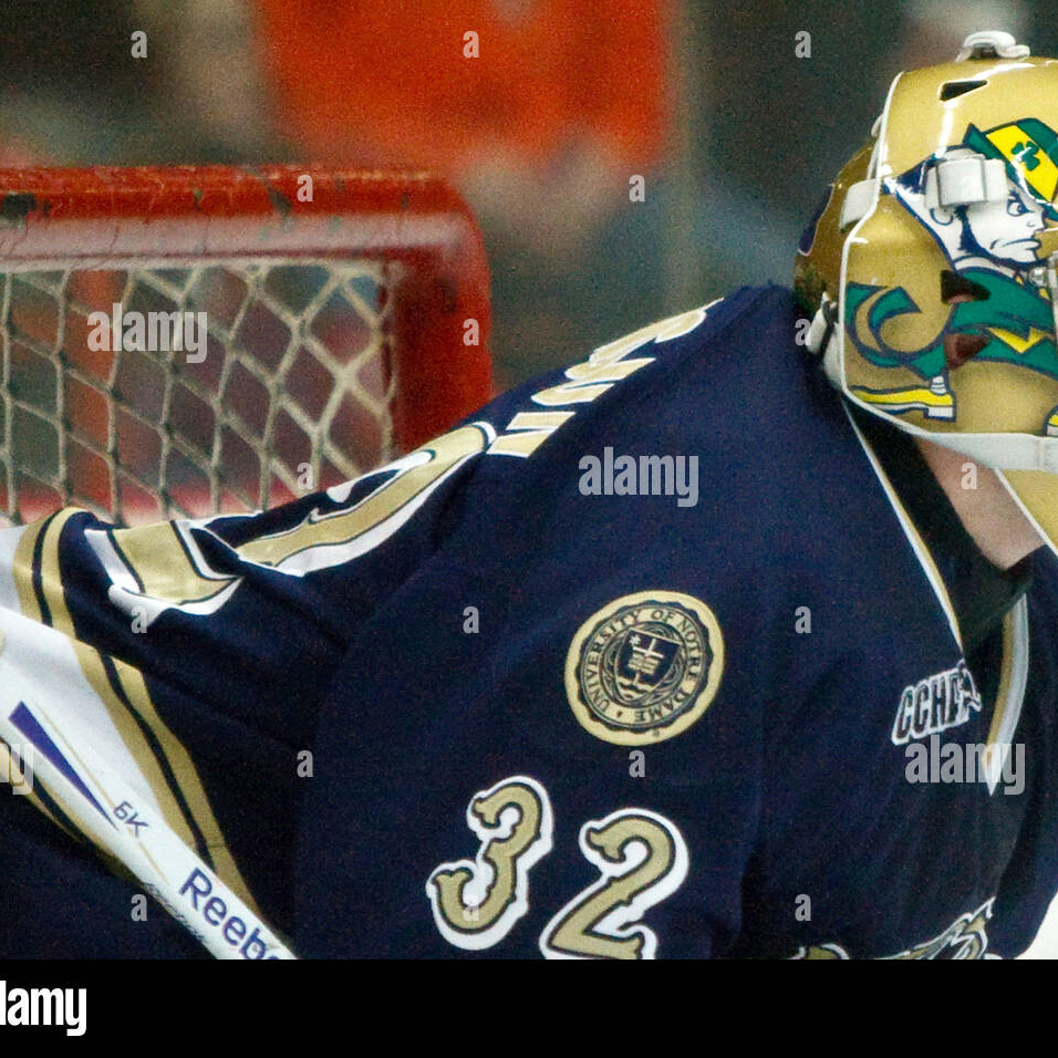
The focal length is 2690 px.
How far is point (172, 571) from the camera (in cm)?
155.4
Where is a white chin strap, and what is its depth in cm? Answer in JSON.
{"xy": [992, 444], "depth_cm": 146.1}
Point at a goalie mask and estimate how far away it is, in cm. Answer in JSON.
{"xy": [1055, 310], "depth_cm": 144.4}
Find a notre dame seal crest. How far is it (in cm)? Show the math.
Location: (644, 666)
Endpoints: (579, 722), (711, 611)
Span in the image = √((711 − 579)² + (722 − 611)²) = 172 px
True span ≈ 8.8 cm
Depth = focal length × true span / span in the image = 2690 × 8.8 / 172 = 137.6 cm
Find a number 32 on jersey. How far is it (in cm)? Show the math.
Location: (525, 842)
Endpoints: (431, 874), (686, 877)
Span in the image = √((686 − 431)² + (877 − 874)²) = 255 px
True span ≈ 13.0 cm
Depth = focal length × true span / span in the image = 2690 × 13.0 / 255 = 137.1 cm
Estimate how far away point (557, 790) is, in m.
1.372
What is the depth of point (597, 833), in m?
1.369
